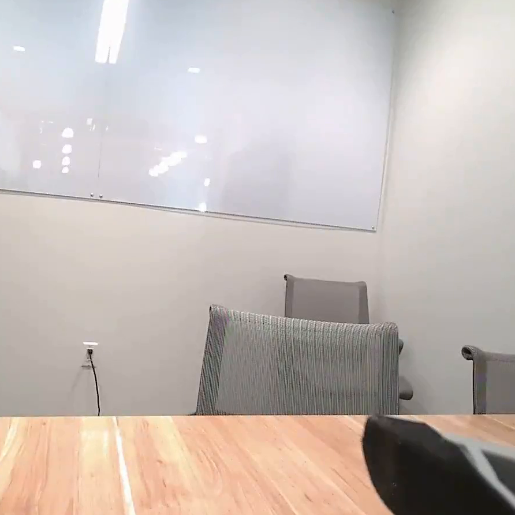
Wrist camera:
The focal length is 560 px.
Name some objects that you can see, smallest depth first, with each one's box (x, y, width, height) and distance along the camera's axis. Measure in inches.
gray mesh chair: [196, 305, 202, 110]; 51.4 in
gray mesh chair: [284, 274, 129, 127]; 111.1 in

